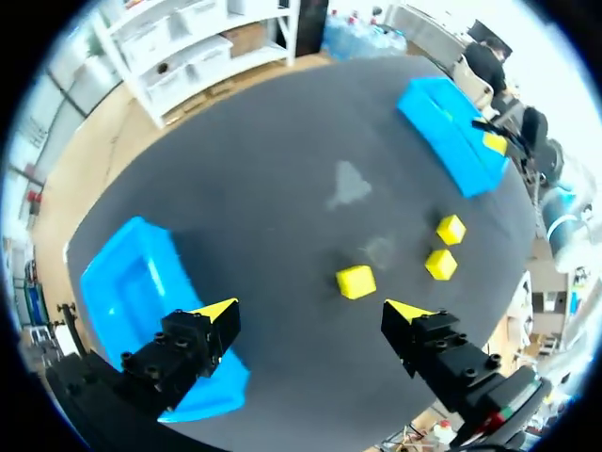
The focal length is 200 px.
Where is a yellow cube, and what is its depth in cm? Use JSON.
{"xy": [356, 281], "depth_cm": 20.7}
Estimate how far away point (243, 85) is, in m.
1.112
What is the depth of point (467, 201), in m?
0.283
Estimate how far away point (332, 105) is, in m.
0.284
